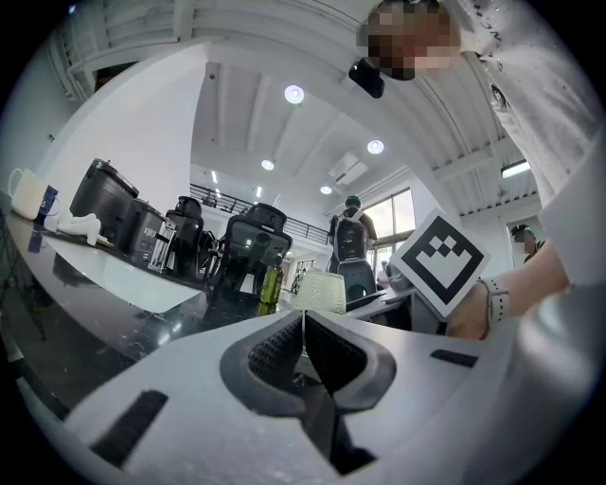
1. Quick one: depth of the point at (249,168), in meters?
5.33 m
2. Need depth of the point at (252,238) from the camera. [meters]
0.96 m
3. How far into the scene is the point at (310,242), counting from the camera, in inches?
231 in
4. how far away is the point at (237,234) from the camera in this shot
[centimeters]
92 cm
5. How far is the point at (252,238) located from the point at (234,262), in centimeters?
22 cm
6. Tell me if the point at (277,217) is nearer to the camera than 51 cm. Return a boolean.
False
